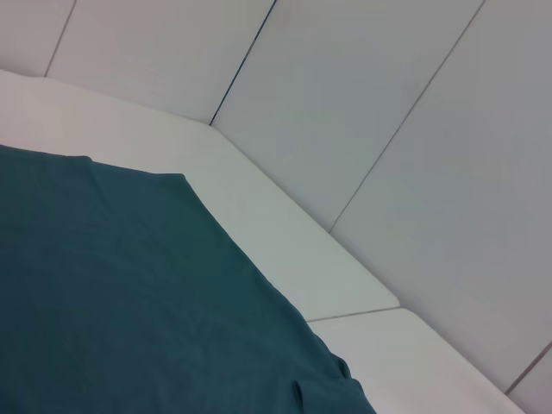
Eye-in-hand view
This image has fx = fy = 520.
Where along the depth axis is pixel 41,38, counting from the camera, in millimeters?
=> 826 mm
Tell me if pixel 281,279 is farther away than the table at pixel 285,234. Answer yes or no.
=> No
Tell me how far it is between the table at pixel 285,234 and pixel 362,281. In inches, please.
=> 5.7 in
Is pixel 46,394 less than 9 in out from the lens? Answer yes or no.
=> No
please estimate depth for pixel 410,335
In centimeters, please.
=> 75.7 cm
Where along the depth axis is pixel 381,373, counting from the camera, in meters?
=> 0.618 m
